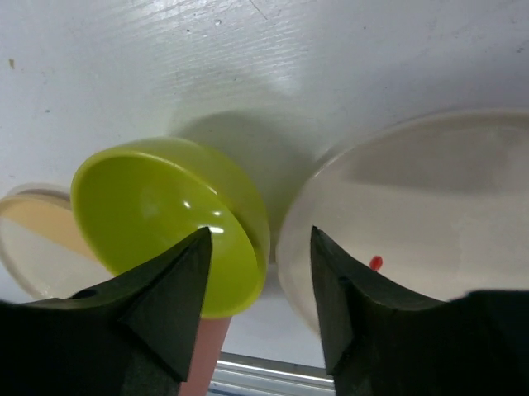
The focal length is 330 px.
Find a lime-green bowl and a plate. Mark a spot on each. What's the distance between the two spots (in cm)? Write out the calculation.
Lime-green bowl: at (144, 193), depth ≈ 19.9 cm
Plate: at (428, 195), depth ≈ 16.5 cm
Difference in the image plane ≈ 15.8 cm
Depth difference = 19.9 − 16.5 = 3.4 cm
Total distance = √(difference in the image plane² + depth difference²) = √(15.8² + 3.4²) = 16.2 cm
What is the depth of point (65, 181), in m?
0.257
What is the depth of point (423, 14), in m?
0.130
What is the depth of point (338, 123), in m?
0.165
